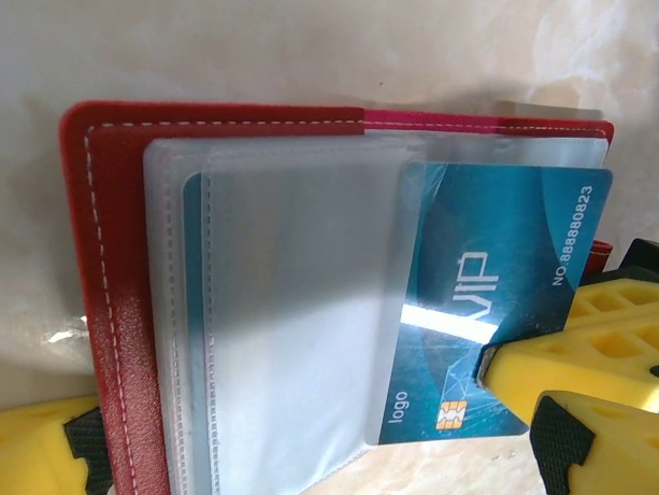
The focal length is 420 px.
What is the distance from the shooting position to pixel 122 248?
0.07 metres

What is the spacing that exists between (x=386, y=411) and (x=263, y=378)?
46 mm

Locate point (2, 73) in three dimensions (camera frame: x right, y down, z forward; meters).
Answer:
(-0.048, -0.025, 0.060)

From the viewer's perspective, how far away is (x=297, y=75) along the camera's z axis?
0.08m

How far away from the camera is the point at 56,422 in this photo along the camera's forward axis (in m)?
0.07

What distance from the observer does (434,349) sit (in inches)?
4.49

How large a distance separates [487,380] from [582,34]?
0.340 ft

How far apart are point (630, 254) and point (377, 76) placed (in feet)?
0.46

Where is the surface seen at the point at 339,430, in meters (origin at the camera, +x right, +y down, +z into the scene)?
(0.003, 0.049, 0.112)

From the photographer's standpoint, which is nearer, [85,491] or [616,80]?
[85,491]

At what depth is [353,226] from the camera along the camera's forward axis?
0.09 metres

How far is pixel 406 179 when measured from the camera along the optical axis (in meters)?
0.09

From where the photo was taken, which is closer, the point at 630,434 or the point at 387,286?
the point at 630,434

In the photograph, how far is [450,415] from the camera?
0.420ft

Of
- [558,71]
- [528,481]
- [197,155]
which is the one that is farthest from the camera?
[528,481]

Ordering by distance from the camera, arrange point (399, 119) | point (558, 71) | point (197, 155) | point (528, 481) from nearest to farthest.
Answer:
point (197, 155), point (399, 119), point (558, 71), point (528, 481)

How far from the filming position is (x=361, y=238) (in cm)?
9.1

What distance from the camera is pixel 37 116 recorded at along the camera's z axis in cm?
6.4

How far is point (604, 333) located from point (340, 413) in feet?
0.25

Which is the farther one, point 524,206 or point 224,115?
point 524,206

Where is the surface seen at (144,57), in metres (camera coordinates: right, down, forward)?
(-0.031, -0.031, 0.069)

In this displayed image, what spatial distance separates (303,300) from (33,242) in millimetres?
50

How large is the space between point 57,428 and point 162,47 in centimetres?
6.9
